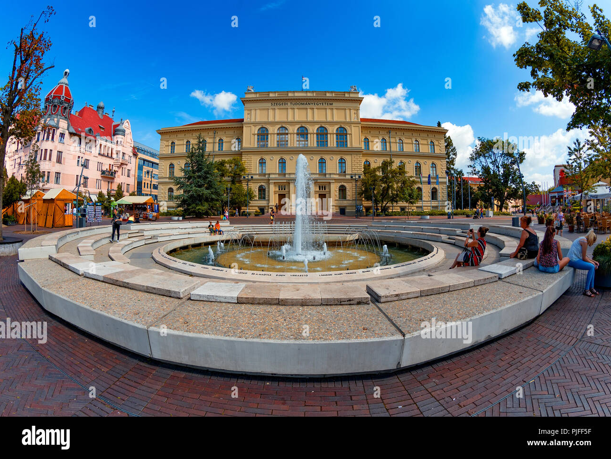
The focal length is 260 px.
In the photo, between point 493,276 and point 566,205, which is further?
point 566,205

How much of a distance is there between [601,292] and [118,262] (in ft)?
34.1

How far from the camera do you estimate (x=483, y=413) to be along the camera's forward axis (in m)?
2.32

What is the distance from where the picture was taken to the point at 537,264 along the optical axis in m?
5.50

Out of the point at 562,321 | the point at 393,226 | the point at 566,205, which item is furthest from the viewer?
the point at 566,205

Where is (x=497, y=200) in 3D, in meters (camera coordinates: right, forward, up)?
(35.78, 49.12, 5.48)

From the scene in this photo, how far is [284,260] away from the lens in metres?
10.6

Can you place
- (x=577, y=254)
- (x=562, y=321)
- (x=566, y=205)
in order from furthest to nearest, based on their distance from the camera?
(x=566, y=205), (x=577, y=254), (x=562, y=321)

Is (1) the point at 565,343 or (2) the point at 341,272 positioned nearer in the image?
(1) the point at 565,343

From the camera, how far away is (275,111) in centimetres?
4741

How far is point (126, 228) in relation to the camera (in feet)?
56.6

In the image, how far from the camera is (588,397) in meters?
2.47

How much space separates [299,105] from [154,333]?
50.2m

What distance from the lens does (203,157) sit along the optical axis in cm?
3229

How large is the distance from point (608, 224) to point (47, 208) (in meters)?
38.6

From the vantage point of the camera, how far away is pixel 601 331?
12.4 feet

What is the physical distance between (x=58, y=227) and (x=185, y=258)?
17.7 m

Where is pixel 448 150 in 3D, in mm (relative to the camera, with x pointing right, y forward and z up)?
(31688, 58408, 17448)

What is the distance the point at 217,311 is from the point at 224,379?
2.99ft

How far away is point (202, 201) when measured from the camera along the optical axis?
31.2 metres

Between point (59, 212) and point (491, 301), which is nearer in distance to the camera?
point (491, 301)

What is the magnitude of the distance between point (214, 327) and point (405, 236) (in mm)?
14058
